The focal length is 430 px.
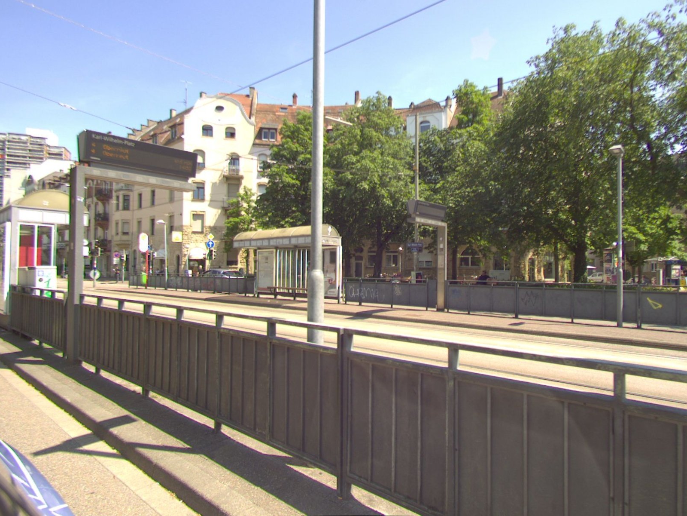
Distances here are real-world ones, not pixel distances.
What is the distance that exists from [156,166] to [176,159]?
34 cm

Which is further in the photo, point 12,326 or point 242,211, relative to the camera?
point 242,211

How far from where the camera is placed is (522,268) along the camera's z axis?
133ft

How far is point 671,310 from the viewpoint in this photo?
907 centimetres

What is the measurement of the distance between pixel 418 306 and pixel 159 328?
746cm

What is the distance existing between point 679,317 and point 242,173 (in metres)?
45.0

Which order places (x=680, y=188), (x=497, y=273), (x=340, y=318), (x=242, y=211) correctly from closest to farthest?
1. (x=340, y=318)
2. (x=680, y=188)
3. (x=497, y=273)
4. (x=242, y=211)

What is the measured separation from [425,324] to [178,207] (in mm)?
42306

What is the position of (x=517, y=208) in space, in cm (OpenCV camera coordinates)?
(786, -217, 1897)

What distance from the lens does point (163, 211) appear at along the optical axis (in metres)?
50.3

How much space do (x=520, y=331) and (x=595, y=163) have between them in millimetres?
13698

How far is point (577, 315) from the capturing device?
1037 cm

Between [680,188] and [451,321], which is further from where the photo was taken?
[680,188]

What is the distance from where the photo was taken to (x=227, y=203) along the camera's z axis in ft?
146

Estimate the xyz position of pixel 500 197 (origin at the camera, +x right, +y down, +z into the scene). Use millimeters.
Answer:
(7451, -2805, 19946)

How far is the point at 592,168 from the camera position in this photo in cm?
1925

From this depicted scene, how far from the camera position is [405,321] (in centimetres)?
1161

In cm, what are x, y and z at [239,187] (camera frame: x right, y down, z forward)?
(-1157, -768, 4853)

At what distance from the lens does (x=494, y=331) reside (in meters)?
9.76

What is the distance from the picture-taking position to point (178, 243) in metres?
46.8

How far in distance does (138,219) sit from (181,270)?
13238 millimetres

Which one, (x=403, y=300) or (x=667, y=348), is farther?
(x=403, y=300)

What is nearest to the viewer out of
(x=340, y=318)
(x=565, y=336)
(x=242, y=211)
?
(x=565, y=336)
